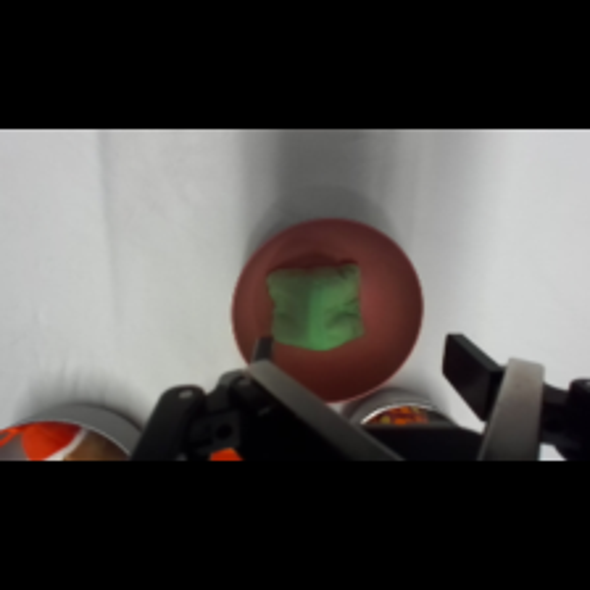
Distance of the green block near (314,306) relative to the surface at (259,230)? 3.8 inches
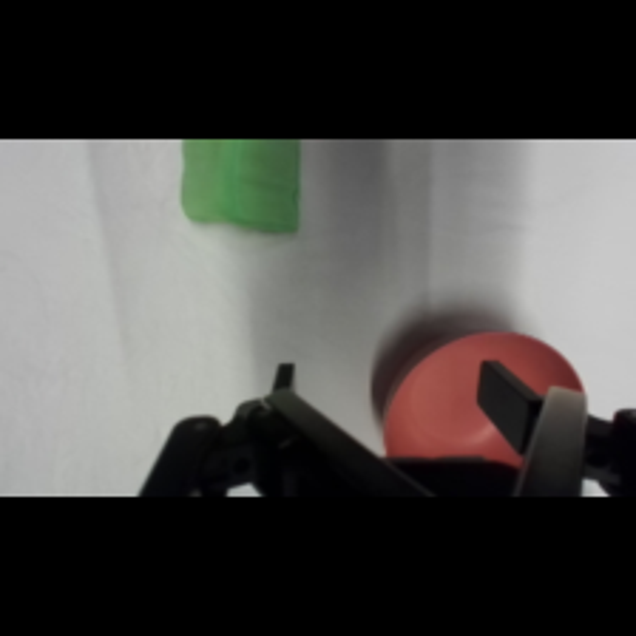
Distance of the surface at (540,242) relative to the salmon disc near (455,390)? 6.3 inches
